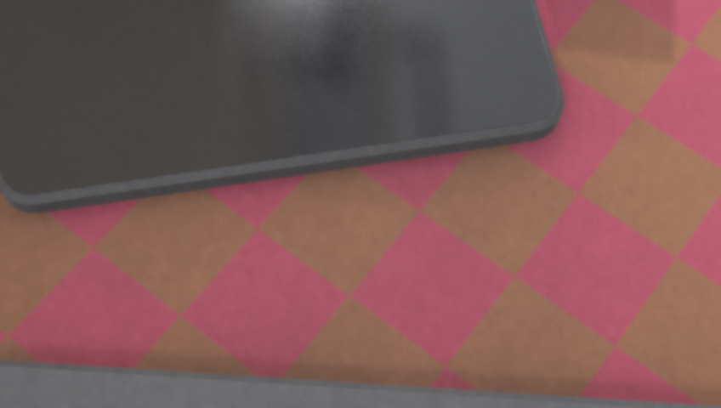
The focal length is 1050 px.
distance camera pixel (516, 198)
263 mm
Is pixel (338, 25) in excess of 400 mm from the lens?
nope
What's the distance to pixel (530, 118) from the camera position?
263 mm
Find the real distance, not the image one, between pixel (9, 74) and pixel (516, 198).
132 mm
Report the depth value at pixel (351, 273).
254 mm
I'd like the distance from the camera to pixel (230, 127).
261 mm
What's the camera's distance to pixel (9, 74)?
267 mm
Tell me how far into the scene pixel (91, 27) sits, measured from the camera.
274 mm
